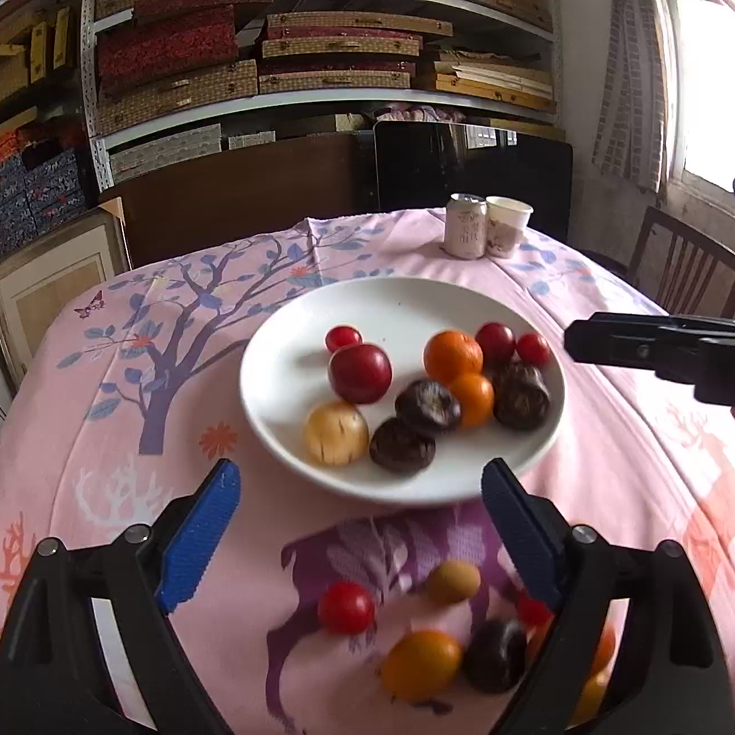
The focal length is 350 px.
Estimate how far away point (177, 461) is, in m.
0.230
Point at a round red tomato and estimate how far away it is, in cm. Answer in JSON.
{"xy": [347, 606], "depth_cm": 14.0}
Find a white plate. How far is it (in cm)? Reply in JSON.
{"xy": [398, 315], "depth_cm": 35.0}
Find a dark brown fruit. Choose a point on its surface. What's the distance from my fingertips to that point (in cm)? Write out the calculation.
Where the fingertips would meet: at (359, 463), depth ≈ 13.1 cm
Dark brown fruit: at (426, 406), depth ≈ 20.2 cm
Ahead = object depth − fingertip depth = 20.2 − 13.1 = 7.1 cm
Right of the fingertips ≈ 3.9 cm
Down from the fingertips ≈ -1.5 cm
Straight-line distance = √(ahead² + right² + down²) = √(7.1² + 3.9² + (-1.5)²) = 8.2 cm
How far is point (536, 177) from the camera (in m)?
1.146
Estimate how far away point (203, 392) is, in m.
0.283
